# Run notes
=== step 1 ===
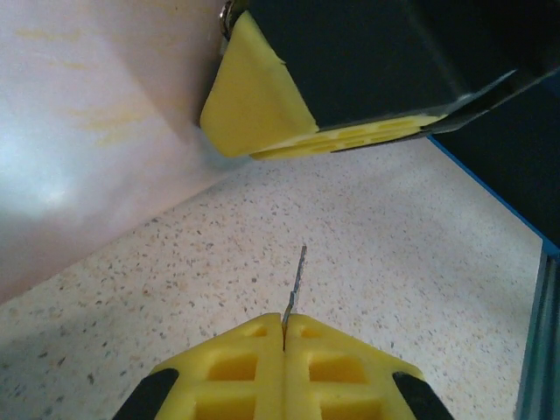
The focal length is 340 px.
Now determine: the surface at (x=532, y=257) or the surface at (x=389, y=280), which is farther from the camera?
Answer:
the surface at (x=532, y=257)
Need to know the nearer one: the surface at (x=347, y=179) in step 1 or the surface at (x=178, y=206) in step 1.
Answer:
the surface at (x=178, y=206) in step 1
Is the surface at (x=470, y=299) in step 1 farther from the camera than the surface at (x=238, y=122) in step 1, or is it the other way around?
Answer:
the surface at (x=470, y=299) in step 1
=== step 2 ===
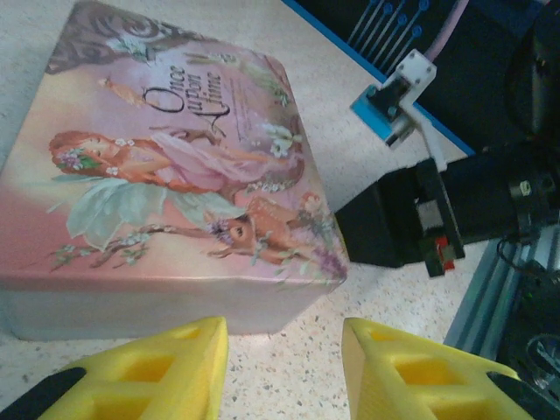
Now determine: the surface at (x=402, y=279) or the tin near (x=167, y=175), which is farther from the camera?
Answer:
the surface at (x=402, y=279)
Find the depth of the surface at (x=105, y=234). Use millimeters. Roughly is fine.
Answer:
roughly 155 mm
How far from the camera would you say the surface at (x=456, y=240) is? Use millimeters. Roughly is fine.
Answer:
roughly 189 mm
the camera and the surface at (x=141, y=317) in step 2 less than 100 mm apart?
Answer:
no
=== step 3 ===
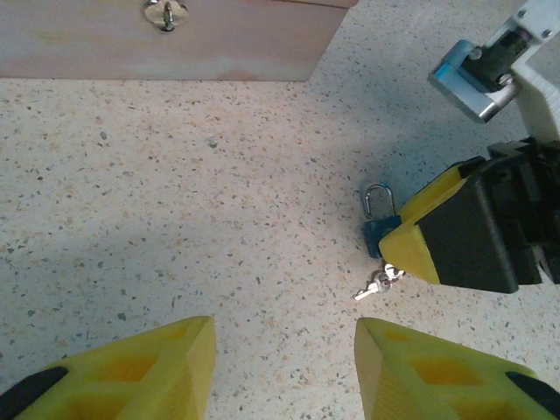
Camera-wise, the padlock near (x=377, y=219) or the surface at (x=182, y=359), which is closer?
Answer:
the surface at (x=182, y=359)
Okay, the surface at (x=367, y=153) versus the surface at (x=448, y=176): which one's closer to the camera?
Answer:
the surface at (x=448, y=176)
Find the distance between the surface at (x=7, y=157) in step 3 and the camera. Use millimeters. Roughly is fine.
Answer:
roughly 178 mm
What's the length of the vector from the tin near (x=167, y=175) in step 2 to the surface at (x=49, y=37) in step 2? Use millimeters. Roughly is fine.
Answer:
roughly 287 mm
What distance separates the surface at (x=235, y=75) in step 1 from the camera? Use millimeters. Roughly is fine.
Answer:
roughly 93 mm
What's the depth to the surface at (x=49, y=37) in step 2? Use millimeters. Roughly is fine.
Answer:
roughly 349 mm
